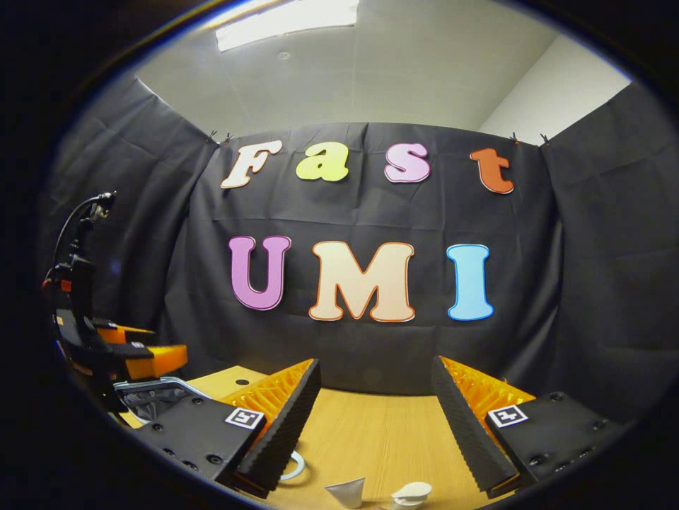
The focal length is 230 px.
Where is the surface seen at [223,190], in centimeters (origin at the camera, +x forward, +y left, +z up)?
(99.2, 59.4, 36.0)

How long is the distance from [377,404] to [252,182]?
3.809 ft

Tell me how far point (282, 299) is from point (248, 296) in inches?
5.75

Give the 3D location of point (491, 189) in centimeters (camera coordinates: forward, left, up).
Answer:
(76.7, -63.1, 32.9)

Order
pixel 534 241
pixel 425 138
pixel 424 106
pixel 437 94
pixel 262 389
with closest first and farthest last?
pixel 262 389
pixel 534 241
pixel 425 138
pixel 437 94
pixel 424 106

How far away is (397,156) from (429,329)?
82.6 centimetres

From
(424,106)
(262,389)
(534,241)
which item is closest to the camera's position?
(262,389)

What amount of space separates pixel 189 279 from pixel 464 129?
159.8cm

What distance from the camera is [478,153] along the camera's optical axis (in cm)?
82.4

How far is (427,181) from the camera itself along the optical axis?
33.16 inches

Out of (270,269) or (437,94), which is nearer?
(270,269)

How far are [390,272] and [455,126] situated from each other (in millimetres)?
2525

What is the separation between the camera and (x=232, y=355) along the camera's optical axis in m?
0.817

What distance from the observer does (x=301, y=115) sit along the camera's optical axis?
7.129 ft

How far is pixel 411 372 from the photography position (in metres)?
0.670

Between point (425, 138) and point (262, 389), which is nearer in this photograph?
point (262, 389)

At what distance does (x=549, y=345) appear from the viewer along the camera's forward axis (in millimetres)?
561

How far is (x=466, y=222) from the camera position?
761mm

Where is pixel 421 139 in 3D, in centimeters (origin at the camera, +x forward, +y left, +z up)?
(91.5, -36.9, 64.7)

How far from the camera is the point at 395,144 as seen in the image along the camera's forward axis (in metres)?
0.927

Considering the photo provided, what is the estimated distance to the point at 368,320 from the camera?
73.6 centimetres

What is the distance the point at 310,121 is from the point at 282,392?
2924 mm
